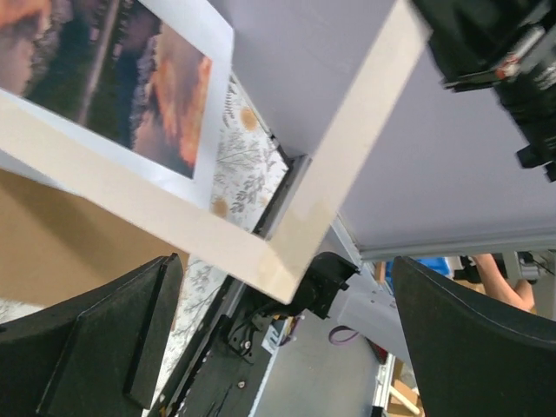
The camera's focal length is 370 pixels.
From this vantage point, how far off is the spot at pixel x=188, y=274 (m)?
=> About 0.484m from the camera.
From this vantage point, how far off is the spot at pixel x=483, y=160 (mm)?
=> 643mm, roughly.
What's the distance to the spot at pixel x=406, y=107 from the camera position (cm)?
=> That's 62.7cm.
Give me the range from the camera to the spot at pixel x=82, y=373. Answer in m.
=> I'd say 0.080m.
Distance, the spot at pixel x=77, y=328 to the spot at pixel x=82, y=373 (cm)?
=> Looks like 1.0cm.
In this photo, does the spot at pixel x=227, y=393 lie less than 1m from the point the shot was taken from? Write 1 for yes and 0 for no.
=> 1
